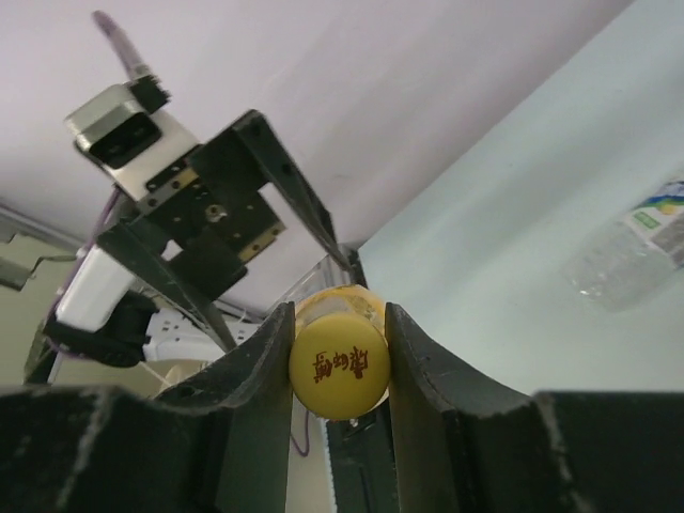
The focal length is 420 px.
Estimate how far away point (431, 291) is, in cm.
67.0
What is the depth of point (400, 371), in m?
0.091
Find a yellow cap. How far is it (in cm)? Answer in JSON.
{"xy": [340, 355], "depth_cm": 11.4}
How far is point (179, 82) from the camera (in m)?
0.652
